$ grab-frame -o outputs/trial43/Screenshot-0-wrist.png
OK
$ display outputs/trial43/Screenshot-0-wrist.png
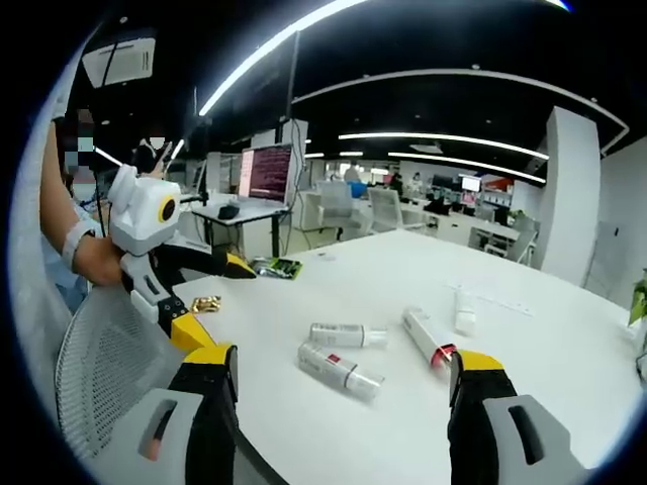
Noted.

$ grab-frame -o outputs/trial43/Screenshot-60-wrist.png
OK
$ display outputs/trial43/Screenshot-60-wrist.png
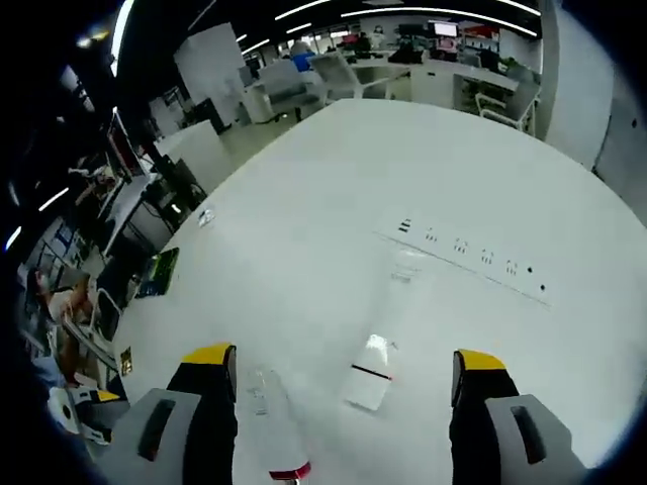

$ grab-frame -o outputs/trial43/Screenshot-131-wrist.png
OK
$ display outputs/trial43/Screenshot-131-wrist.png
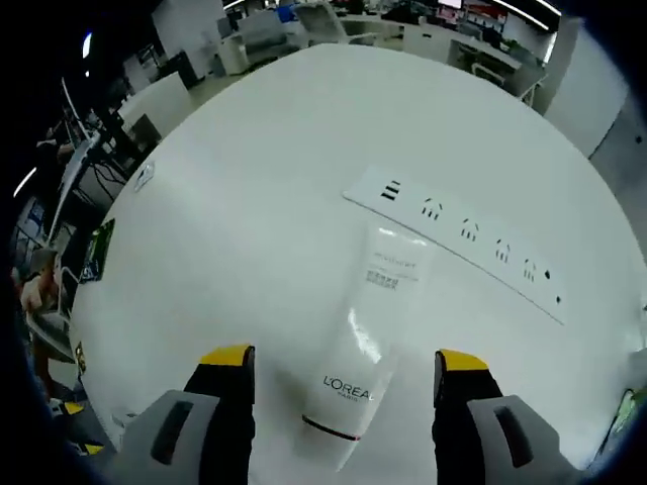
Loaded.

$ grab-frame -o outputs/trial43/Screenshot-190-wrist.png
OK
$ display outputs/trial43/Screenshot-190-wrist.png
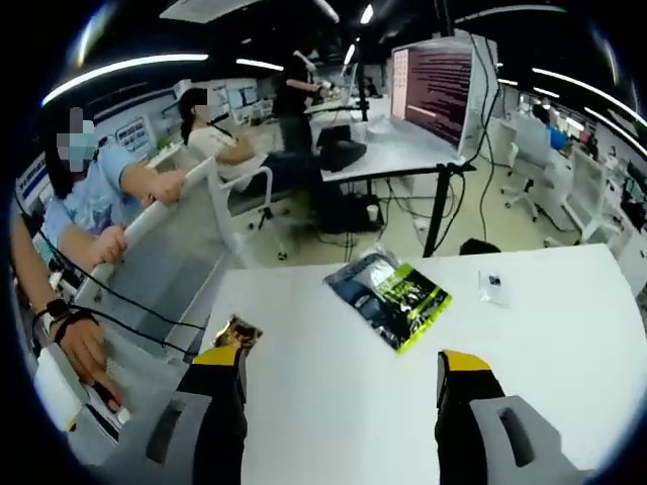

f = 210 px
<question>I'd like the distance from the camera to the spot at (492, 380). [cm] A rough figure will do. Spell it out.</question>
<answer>six centimetres</answer>
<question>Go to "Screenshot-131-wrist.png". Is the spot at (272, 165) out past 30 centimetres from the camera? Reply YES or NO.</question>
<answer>NO</answer>
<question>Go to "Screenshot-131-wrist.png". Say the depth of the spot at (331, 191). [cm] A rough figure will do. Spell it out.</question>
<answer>twenty centimetres</answer>
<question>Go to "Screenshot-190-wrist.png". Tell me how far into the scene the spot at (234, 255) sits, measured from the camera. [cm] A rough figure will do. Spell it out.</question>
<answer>sixty-two centimetres</answer>
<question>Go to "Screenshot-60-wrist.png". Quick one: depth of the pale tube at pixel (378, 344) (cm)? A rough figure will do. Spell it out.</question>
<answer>twenty-one centimetres</answer>
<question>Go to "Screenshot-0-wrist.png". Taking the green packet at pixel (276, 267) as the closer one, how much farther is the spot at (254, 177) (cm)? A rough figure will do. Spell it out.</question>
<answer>twenty-three centimetres</answer>
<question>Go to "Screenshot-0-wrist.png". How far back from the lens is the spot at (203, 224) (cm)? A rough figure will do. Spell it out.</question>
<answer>one hundred fifty-two centimetres</answer>
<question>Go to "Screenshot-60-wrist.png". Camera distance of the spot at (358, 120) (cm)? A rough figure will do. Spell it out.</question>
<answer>fifty-four centimetres</answer>
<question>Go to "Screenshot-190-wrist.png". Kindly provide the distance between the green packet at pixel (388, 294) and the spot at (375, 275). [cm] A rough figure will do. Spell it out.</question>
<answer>four centimetres</answer>
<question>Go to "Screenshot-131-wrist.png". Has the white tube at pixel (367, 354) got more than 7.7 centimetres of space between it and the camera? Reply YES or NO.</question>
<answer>YES</answer>
